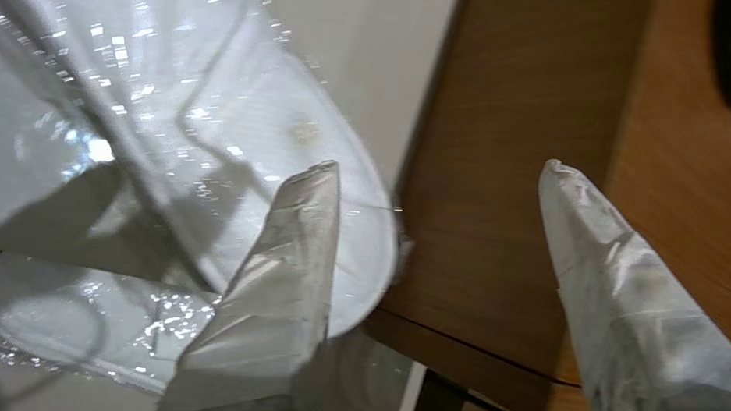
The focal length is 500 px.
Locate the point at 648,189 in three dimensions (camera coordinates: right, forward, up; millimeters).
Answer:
(138, 236, 8)

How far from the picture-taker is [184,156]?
23.4 centimetres

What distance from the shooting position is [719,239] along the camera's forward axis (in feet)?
0.894

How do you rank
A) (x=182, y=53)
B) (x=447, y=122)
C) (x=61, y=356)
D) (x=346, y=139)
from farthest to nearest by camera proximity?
(x=61, y=356) → (x=447, y=122) → (x=346, y=139) → (x=182, y=53)

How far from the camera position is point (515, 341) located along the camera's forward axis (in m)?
0.234

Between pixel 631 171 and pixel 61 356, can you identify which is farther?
pixel 61 356

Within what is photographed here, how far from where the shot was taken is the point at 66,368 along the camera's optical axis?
1.406 ft

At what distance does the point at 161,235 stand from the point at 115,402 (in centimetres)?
27.0

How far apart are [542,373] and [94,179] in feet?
0.735

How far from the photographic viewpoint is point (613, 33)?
24.9 cm

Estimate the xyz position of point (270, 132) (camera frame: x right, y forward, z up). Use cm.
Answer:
(-4.6, 24.7, 3.6)

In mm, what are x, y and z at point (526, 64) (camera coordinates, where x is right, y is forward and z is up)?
(96, 293, 84)

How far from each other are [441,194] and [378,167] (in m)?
0.046

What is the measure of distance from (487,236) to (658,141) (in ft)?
0.321

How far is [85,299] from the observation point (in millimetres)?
403

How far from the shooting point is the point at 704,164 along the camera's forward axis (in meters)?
0.261

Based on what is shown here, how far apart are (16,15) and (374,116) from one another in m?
0.187

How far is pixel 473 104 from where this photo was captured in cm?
32.2

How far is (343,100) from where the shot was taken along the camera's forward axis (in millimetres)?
312

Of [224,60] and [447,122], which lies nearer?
[224,60]

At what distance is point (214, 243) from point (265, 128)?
0.060 meters

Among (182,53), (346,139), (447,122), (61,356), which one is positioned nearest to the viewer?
(182,53)

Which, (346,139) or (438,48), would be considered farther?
(438,48)
